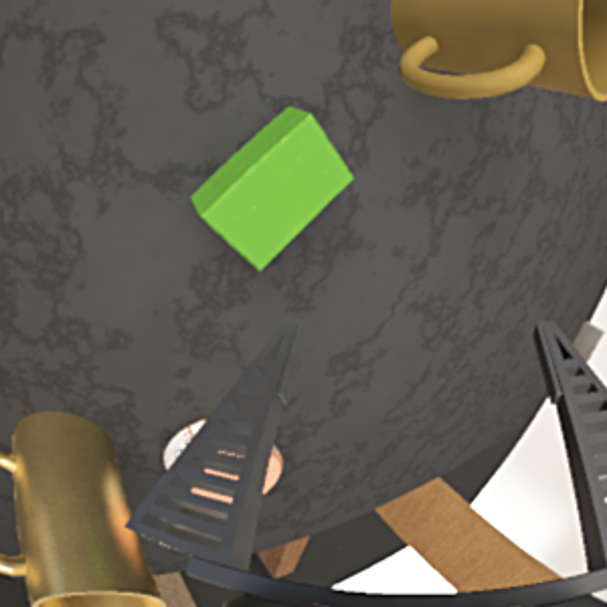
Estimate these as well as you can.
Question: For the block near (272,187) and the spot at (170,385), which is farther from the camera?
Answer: The spot at (170,385) is further.

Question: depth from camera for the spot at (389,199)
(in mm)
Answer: That's 234 millimeters.

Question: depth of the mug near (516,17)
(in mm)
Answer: I'd say 99 millimeters.

